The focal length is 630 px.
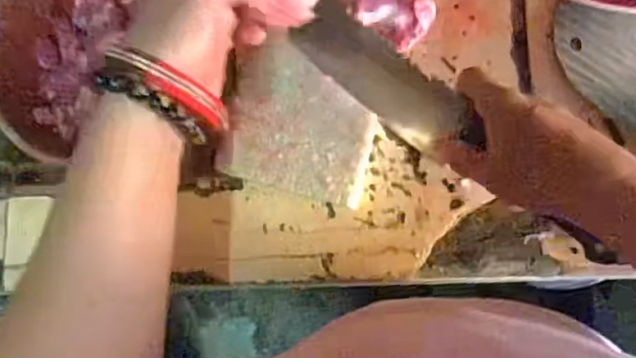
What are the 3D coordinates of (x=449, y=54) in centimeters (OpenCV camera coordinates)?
(10.1, -9.4, 47.0)

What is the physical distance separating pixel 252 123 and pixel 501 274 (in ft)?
0.70

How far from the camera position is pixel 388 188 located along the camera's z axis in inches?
18.15

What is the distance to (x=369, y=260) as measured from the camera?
0.46m

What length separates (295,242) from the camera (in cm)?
46.5

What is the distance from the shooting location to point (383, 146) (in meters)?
0.47

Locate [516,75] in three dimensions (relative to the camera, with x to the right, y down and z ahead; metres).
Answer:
(0.150, -0.077, 0.459)

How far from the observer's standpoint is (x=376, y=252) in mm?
455

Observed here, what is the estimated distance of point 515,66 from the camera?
46.1cm

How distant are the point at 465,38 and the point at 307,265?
0.21 meters

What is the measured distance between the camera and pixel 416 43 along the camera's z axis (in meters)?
0.47

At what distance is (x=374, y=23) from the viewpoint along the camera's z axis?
0.48 metres

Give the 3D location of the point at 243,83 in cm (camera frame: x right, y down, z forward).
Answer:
(-5.4, -7.2, 48.3)

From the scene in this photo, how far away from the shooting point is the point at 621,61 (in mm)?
443
